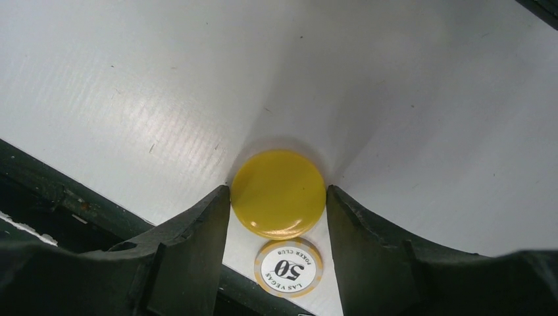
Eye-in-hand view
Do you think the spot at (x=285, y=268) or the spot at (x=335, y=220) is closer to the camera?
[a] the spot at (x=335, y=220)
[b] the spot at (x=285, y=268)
[a] the spot at (x=335, y=220)

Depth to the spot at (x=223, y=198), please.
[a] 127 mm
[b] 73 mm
[a] 127 mm

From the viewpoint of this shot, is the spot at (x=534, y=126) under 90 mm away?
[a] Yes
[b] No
[b] No

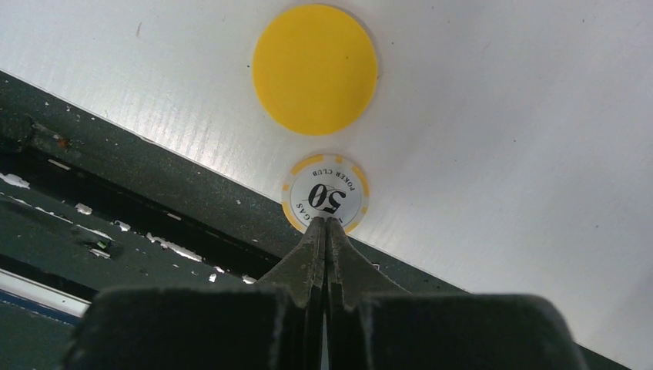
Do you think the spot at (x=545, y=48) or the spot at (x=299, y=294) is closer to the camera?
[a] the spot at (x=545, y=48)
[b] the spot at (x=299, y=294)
[b] the spot at (x=299, y=294)

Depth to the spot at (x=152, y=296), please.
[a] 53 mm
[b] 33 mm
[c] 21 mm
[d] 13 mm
[b] 33 mm

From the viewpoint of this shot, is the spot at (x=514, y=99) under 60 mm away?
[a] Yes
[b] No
[b] No

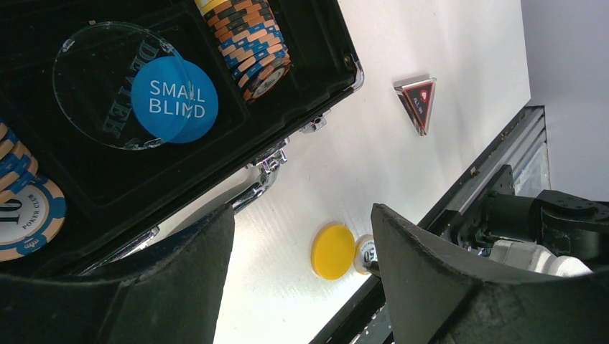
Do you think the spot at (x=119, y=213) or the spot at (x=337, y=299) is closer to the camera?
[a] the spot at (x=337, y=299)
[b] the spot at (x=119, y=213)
[b] the spot at (x=119, y=213)

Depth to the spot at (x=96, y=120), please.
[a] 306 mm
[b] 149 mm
[b] 149 mm

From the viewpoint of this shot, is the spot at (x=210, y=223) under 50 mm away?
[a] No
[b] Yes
[a] No

